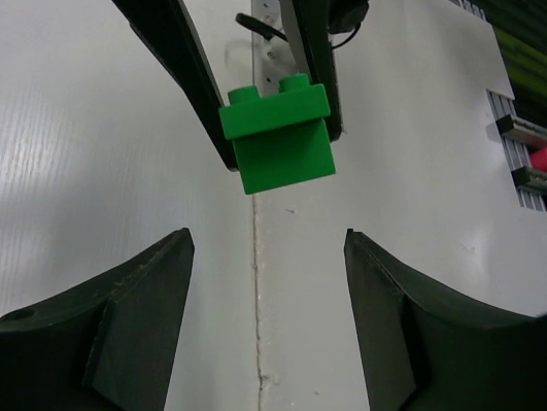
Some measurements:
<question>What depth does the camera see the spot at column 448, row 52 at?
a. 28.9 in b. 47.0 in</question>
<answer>a.</answer>
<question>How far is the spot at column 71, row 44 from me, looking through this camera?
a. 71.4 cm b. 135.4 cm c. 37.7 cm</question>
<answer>c.</answer>
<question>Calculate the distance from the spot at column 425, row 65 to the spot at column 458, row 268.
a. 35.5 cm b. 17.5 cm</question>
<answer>a.</answer>
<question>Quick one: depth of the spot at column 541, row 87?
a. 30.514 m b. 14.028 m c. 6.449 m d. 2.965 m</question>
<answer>d.</answer>
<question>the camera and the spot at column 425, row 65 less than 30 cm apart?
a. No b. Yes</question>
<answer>a.</answer>
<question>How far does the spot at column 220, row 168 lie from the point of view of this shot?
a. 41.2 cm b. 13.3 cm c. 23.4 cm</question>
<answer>a.</answer>
